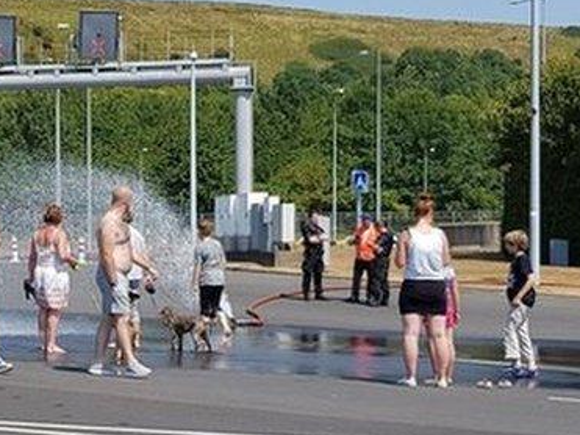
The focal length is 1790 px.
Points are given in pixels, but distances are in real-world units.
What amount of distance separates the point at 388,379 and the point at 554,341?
599 centimetres

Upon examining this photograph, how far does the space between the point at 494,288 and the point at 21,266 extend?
45.1ft

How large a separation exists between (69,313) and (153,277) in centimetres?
881

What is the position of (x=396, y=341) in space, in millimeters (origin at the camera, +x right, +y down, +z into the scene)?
(1310, 1541, 22435)

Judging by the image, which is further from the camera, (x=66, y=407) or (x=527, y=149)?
(x=527, y=149)

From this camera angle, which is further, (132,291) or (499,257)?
(499,257)

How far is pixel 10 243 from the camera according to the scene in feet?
190

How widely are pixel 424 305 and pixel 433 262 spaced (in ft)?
1.35

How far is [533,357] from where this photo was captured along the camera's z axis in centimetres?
1812

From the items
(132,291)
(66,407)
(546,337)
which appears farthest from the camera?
(546,337)

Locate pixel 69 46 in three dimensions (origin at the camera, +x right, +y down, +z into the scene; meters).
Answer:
(-7.01, -5.46, 56.55)

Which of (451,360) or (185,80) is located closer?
(451,360)

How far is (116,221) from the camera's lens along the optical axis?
17.0m

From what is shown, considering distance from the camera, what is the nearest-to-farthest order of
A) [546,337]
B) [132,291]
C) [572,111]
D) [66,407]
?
[66,407] → [132,291] → [546,337] → [572,111]

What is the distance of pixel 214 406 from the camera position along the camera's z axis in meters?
14.9

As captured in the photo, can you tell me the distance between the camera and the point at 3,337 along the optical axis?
71.6 feet

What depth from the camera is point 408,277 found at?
16.6 m

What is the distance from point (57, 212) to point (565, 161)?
34230mm

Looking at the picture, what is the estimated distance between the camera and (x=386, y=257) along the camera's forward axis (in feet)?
104

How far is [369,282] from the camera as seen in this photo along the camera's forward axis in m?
30.6

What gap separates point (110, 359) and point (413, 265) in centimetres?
354

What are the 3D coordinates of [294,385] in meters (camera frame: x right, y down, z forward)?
(0.04, 1.56, 16.66)

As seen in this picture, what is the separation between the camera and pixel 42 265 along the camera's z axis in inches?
716
